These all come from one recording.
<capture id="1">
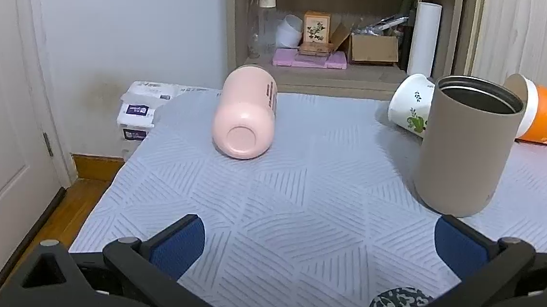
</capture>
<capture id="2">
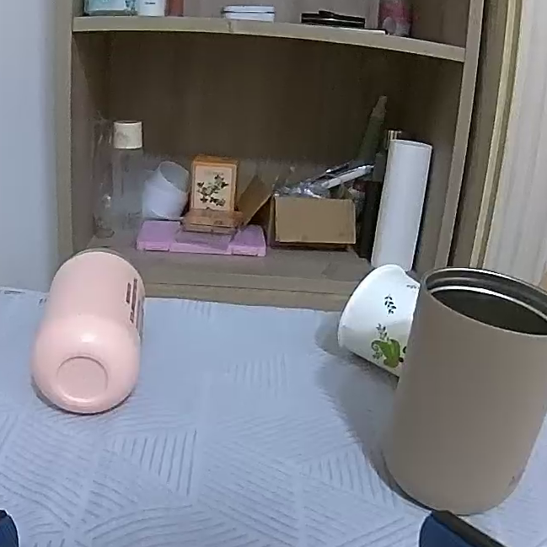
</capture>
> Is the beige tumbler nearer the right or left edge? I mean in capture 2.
Right.
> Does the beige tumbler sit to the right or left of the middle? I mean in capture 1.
Right.
